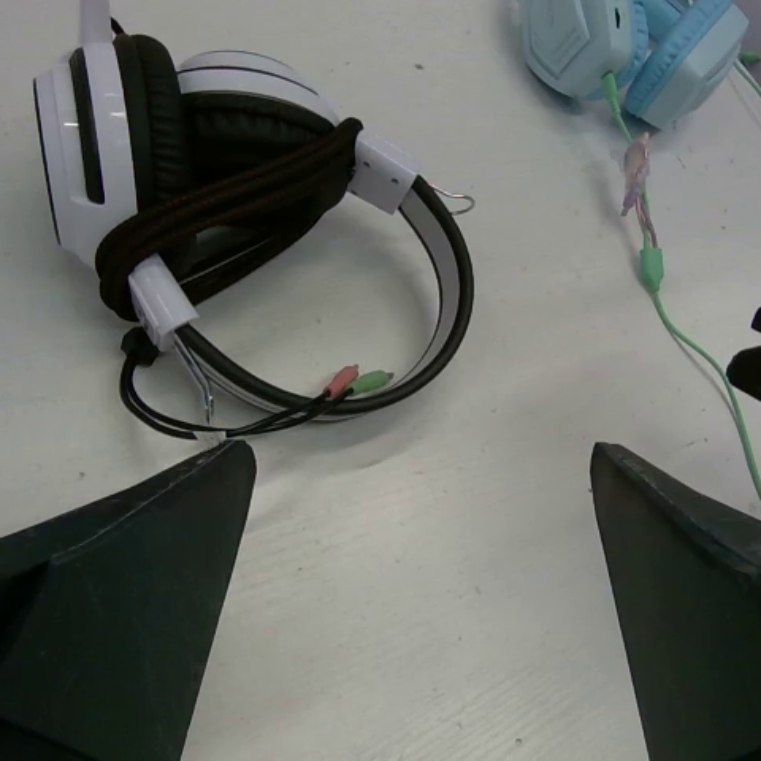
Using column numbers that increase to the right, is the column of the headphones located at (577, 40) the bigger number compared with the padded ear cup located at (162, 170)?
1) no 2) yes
2
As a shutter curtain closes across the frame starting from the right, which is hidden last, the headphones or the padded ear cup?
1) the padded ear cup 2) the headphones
1
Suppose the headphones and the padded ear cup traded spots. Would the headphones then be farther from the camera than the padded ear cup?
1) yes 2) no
2
